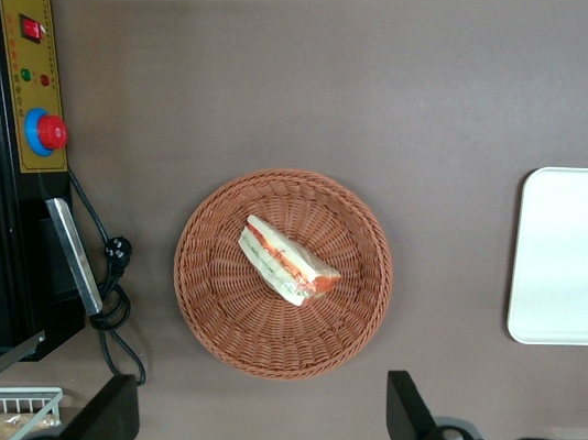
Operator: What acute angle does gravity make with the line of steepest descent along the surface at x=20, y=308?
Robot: 12°
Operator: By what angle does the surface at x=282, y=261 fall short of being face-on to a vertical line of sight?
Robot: 40°
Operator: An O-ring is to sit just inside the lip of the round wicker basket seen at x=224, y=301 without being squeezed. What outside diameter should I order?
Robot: 274 mm
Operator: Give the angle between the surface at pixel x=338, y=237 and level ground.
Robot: 3°
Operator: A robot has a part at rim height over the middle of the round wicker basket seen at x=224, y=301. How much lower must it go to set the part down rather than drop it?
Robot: 44 mm
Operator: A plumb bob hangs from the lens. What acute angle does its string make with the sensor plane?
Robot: 82°
